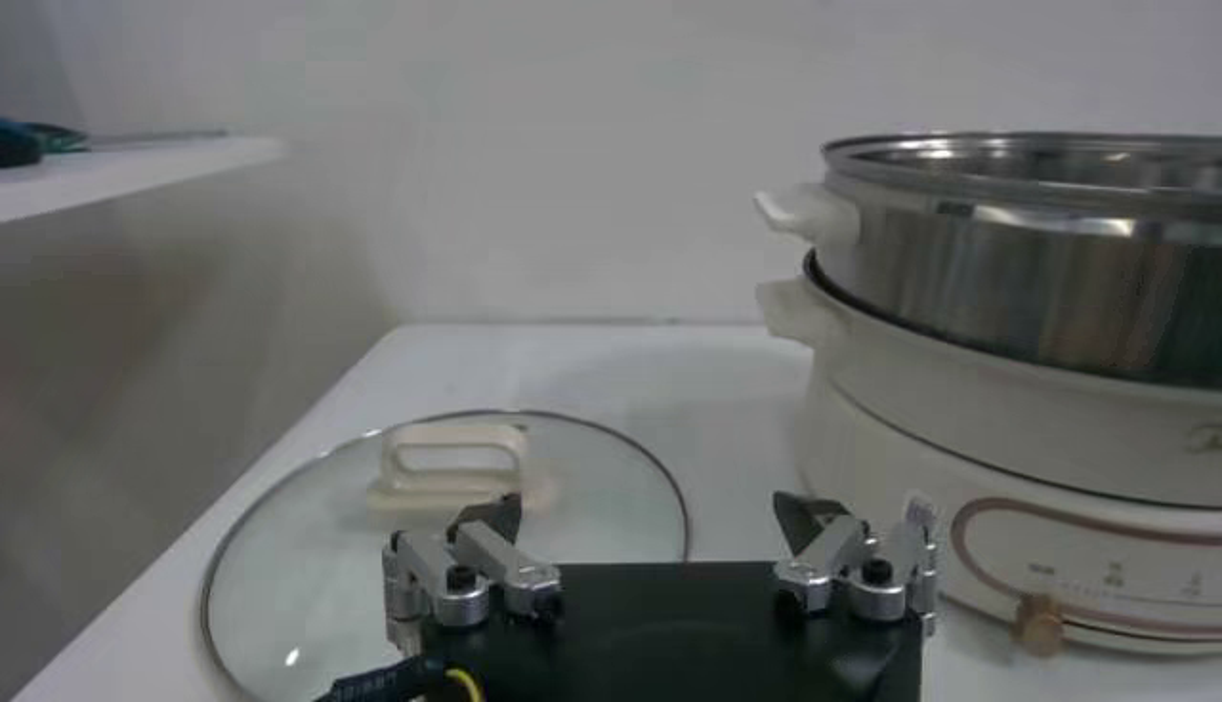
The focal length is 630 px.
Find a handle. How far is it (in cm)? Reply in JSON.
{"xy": [804, 210], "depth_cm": 32.8}
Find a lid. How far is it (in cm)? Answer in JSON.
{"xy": [291, 605], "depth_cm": 33.5}
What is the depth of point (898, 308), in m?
0.303
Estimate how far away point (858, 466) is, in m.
0.351
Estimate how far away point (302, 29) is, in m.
0.612
